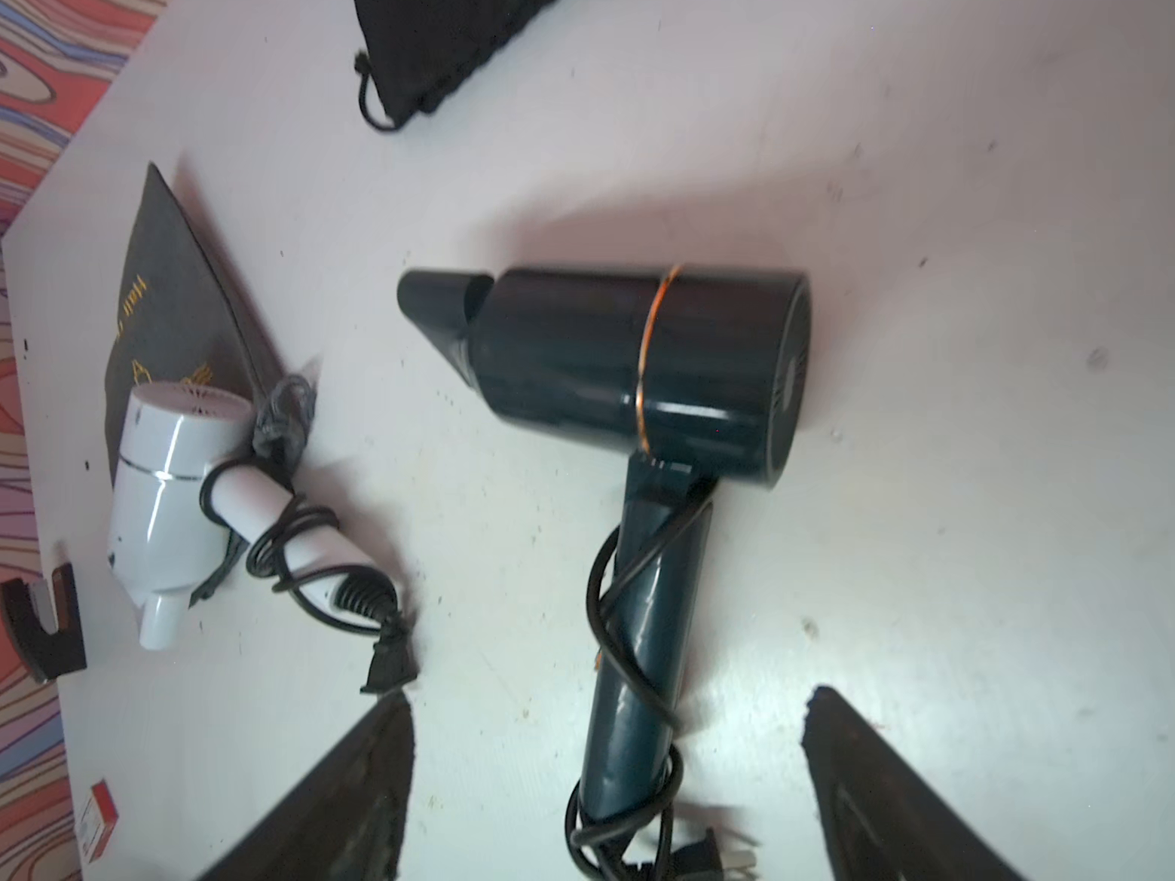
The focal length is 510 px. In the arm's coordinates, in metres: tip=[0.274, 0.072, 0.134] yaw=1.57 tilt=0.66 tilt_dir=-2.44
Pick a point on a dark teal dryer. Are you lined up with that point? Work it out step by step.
Dark teal dryer: at (618, 353)
Going straight down, the gripper lands at: (754, 566)
Gap right in the picture ≈ -0.030 m
Gap up in the picture ≈ 0.075 m
Picture right, in the arm's axes = (cos(yaw), sin(yaw)) = (cos(1.57), sin(1.57)) = (0.001, 1.000)
Picture up, in the arm's axes = (-sin(yaw), cos(yaw)) = (-1.000, 0.001)
Move = gap right * picture right + gap up * picture up = -0.030 * (0.001, 1.000) + 0.075 * (-1.000, 0.001) = (-0.075, -0.030) m
New position = tip + move = (0.274, 0.072) + (-0.075, -0.030) = (0.199, 0.042) m
Distance to move = sqrt((-0.075)^2 + (-0.030)^2) = 0.081 m
Lined up (within 0.02 m)? 0.081 >= 0.02, so no
